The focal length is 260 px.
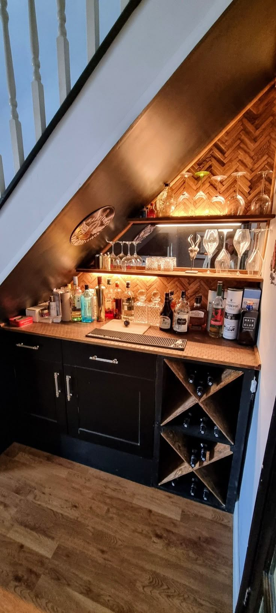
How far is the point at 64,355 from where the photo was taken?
1607 mm

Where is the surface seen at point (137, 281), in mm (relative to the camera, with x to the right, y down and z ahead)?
(-7, -180, 1897)

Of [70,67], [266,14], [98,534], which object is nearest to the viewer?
[266,14]

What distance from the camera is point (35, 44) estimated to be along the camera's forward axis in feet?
3.11

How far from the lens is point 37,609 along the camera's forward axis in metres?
1.09

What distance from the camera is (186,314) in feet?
5.28

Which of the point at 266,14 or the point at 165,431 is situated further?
the point at 165,431

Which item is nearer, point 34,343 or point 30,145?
point 30,145

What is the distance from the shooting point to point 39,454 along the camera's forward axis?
1.87 m

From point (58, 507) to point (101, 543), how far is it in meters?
0.32

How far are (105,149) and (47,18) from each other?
728mm

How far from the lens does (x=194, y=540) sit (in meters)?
1.35

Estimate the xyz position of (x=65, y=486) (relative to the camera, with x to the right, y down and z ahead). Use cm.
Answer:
(-45, 111, 162)

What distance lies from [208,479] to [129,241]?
159cm

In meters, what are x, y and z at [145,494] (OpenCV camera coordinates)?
(0.04, 1.14, 1.59)

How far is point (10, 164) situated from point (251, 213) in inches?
53.1

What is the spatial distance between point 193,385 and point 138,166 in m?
1.18

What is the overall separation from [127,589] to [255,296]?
151cm

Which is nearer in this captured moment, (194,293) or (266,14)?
(266,14)

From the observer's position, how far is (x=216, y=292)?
1612mm

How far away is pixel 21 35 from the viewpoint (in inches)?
50.7

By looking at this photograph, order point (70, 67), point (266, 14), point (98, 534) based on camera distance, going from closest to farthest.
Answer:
point (266, 14) → point (70, 67) → point (98, 534)

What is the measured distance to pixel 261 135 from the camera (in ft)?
4.87
